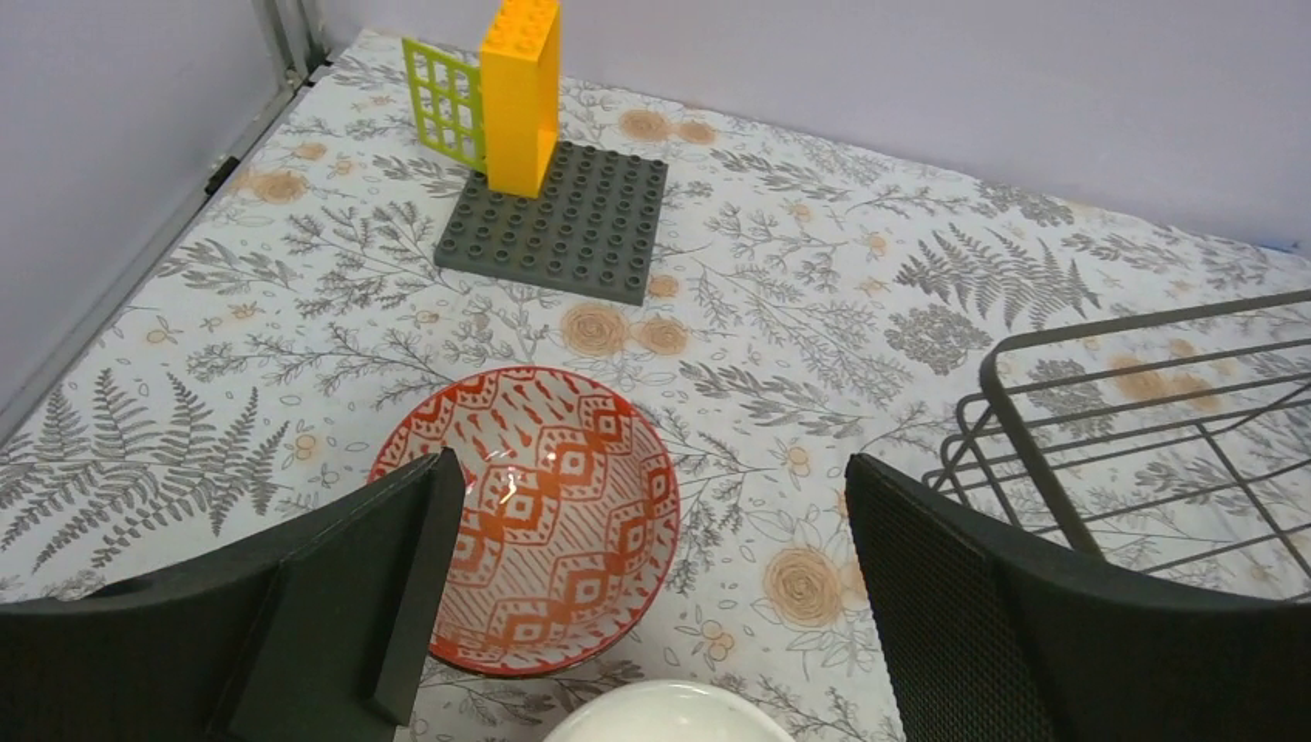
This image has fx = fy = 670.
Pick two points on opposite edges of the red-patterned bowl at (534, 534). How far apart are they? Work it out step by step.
True size ≈ 11.7 cm
Edge pixels: (489, 371), (586, 658)
Size in pixels = √((586 − 489)² + (658 − 371)²) = 303 px
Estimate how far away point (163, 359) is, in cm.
33.8
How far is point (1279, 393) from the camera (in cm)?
44.9
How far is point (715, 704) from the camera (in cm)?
23.7
